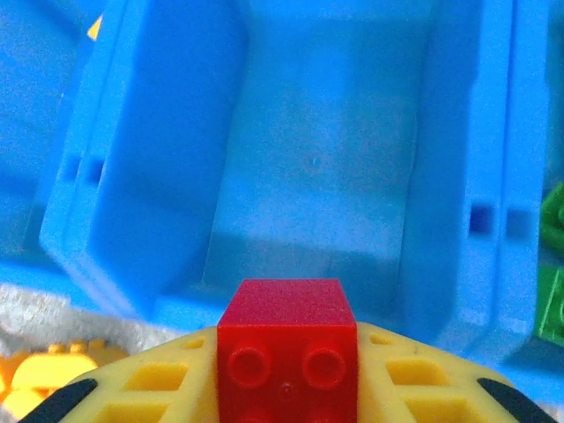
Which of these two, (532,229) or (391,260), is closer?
(532,229)

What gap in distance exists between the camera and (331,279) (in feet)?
0.343

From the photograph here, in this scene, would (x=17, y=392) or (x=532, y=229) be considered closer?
(x=532, y=229)

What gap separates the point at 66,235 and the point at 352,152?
0.170 metres

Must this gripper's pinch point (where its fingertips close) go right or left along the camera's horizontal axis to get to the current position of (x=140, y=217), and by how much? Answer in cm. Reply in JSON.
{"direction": "left", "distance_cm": 6.7}

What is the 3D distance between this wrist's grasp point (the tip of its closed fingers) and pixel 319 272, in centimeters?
12.9

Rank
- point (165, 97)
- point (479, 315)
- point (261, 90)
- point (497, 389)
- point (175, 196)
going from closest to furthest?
point (497, 389), point (479, 315), point (165, 97), point (175, 196), point (261, 90)

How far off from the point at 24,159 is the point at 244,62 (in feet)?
0.594

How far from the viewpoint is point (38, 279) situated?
19.7 cm

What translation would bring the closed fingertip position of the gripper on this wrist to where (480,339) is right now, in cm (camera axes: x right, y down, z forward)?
(6.0, 0.4, 1.2)

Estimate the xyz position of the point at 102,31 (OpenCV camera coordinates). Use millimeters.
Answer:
(-78, -78, 146)

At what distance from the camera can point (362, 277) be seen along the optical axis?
21.5 cm

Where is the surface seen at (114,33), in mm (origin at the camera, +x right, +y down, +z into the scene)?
(-72, -76, 145)

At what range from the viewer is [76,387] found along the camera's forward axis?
61mm

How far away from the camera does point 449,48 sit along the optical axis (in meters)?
0.167

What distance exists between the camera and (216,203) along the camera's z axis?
23.7cm

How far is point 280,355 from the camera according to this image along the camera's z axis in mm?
72

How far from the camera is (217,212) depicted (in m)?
0.238

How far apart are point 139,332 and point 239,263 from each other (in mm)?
86

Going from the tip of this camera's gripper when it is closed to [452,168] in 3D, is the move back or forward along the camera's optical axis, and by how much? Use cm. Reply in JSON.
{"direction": "forward", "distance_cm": 3.6}

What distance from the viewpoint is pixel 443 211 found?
13.4 centimetres

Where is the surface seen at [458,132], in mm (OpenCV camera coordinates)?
(65, -29, 126)

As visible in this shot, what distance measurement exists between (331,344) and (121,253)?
4.46 inches

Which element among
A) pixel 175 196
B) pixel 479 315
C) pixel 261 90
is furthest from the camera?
pixel 261 90

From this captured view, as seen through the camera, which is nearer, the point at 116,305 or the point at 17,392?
the point at 116,305

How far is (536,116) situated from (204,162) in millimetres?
167

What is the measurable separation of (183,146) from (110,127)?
0.053m
